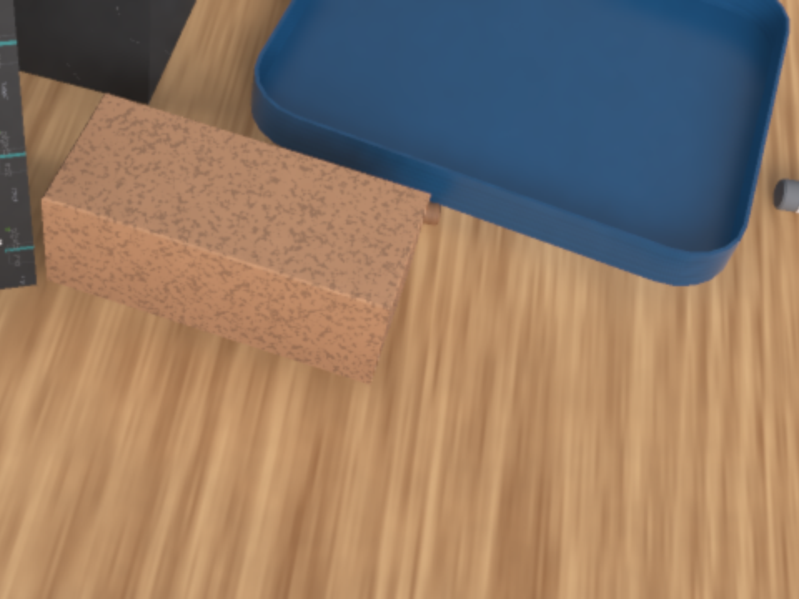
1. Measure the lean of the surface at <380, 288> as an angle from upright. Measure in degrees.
90 deg
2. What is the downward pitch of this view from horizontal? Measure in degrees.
52 deg
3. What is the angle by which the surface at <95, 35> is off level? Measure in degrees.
90 deg
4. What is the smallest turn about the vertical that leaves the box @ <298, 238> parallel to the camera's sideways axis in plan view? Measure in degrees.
15 deg
